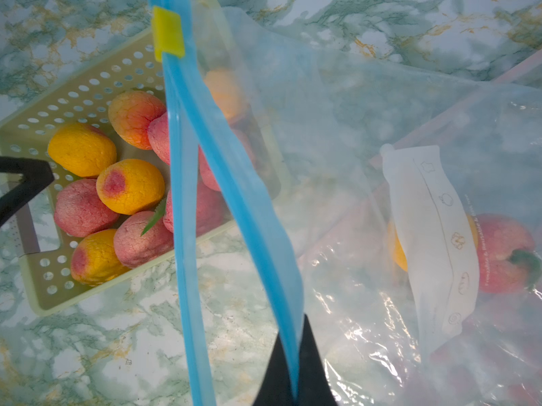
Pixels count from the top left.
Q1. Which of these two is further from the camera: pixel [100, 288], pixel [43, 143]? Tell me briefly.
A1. Pixel [43, 143], it's more distant.

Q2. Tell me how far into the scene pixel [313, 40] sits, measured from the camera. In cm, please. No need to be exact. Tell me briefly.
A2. The depth is 29 centimetres.

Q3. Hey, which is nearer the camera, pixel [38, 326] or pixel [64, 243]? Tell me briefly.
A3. I'd say pixel [64, 243].

